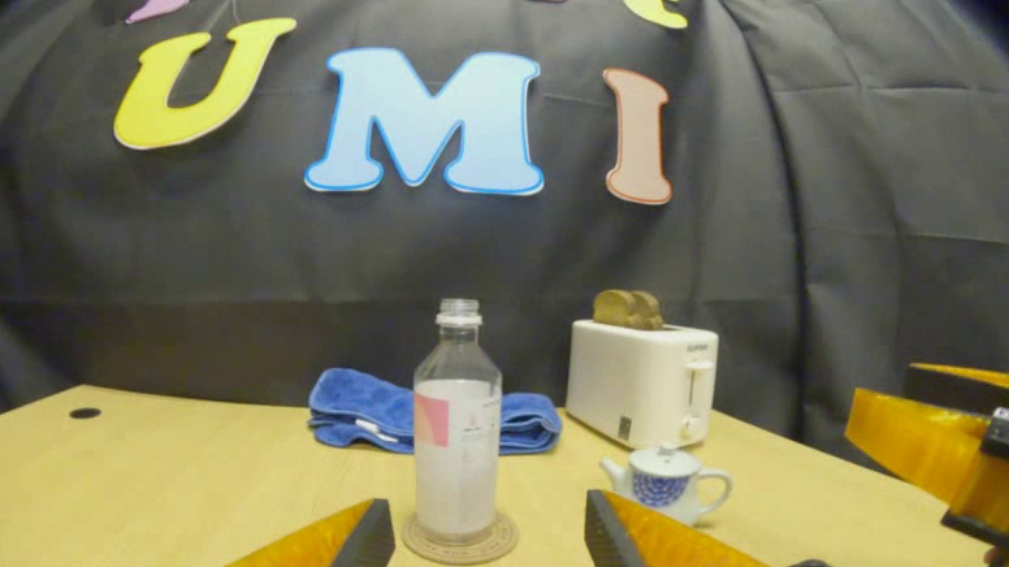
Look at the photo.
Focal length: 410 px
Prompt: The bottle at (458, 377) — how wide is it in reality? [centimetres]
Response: About 5.7 cm

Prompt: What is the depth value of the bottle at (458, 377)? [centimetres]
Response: About 26.6 cm

